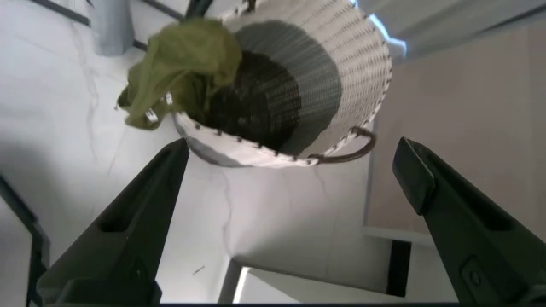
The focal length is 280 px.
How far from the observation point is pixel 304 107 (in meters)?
0.85

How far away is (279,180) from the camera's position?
970mm

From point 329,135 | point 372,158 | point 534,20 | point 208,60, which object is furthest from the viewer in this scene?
point 372,158

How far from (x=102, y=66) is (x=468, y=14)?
141.8cm

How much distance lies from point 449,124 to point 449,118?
0.092 ft

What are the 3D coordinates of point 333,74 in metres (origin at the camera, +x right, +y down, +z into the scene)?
(0.178, -0.214, 0.767)

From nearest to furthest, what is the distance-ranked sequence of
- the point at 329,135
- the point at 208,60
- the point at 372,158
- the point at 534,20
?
the point at 208,60
the point at 329,135
the point at 534,20
the point at 372,158

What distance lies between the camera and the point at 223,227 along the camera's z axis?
2.773 feet

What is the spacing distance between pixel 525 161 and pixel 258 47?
33.55 inches

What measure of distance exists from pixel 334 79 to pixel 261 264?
622mm

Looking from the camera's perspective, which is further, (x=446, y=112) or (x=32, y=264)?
(x=446, y=112)

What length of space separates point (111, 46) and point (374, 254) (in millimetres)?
1200

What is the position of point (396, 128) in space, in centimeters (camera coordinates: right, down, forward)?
(54.7, -9.9, 118.8)

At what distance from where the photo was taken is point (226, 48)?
1.320 feet

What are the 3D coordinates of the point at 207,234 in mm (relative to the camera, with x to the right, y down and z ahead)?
(-186, 250, 819)

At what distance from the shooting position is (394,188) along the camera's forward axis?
1.10 meters

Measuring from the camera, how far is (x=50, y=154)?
25.58 inches

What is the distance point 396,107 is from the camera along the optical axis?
1.22 m

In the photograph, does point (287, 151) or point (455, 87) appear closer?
point (287, 151)

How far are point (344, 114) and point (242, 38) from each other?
306 millimetres

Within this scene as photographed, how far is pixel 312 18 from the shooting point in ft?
2.08

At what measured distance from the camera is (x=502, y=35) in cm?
95.6

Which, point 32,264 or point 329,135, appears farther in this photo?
point 329,135
